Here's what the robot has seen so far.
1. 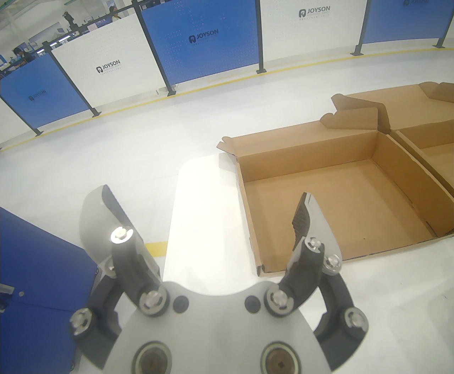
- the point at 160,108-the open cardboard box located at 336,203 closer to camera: open cardboard box located at 336,203
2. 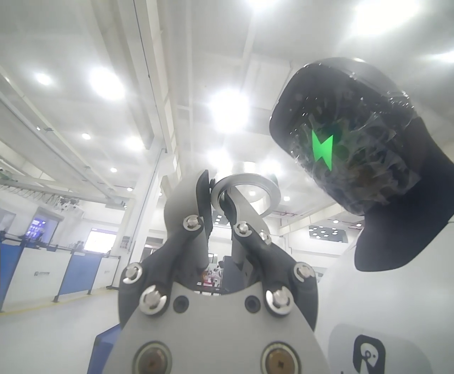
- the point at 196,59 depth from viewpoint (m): 4.26
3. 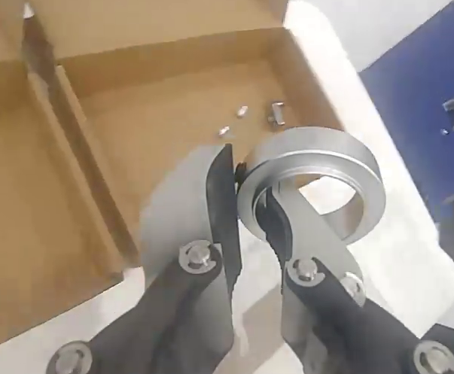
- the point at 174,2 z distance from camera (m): 0.46
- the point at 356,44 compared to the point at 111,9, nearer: point at 111,9
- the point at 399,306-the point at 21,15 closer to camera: point at 21,15
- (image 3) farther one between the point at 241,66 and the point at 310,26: point at 310,26
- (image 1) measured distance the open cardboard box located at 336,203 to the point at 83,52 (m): 3.49
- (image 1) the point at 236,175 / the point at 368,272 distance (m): 0.31
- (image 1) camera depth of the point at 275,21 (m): 2.06
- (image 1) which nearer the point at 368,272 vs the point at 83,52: point at 368,272
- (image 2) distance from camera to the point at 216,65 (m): 4.31
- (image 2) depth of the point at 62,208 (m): 5.88
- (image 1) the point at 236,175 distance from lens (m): 0.44
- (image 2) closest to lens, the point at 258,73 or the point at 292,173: point at 258,73
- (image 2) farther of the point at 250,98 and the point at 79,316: point at 250,98
